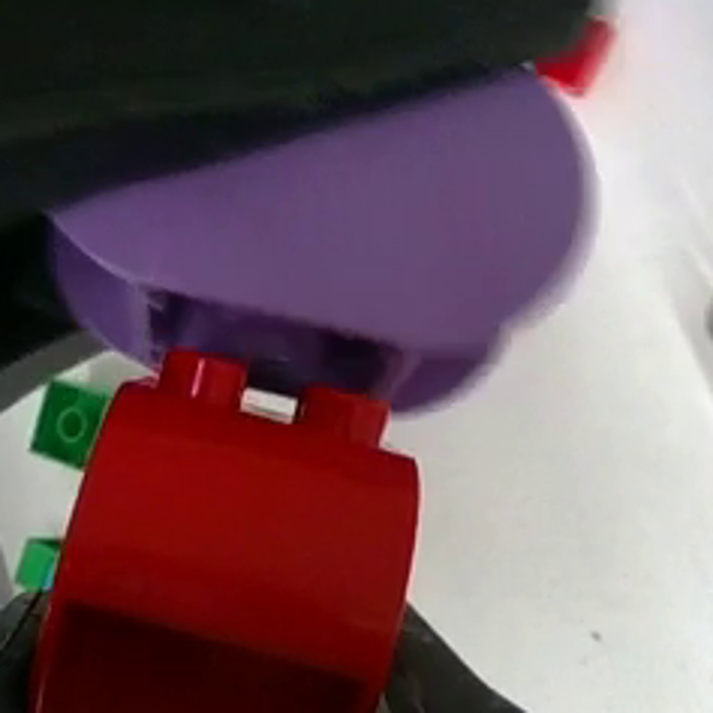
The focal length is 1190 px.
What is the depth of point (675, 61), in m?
0.377
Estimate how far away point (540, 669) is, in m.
0.387
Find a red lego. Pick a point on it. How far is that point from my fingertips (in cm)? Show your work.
Where the fingertips would meet: at (210, 610), depth ≈ 14.9 cm
Red lego: at (224, 585), depth ≈ 11.2 cm
Ahead = object depth - fingertip depth = 11.2 - 14.9 = -3.7 cm
Right of the fingertips ≈ 0.3 cm
Down from the fingertips ≈ -0.7 cm
Straight-line distance = √(ahead² + right² + down²) = √((-3.7)² + 0.3² + (-0.7)²) = 3.8 cm
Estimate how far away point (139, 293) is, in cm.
13.7
